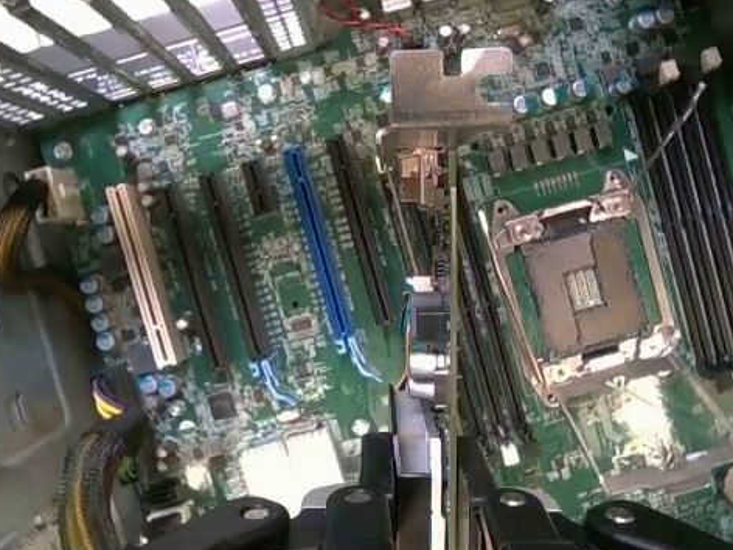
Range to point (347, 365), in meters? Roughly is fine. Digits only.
0.29
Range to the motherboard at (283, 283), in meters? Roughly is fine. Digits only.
0.29
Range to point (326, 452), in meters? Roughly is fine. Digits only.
0.29
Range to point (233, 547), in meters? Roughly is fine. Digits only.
0.09
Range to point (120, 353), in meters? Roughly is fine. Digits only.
0.29
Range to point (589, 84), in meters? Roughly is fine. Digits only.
0.28
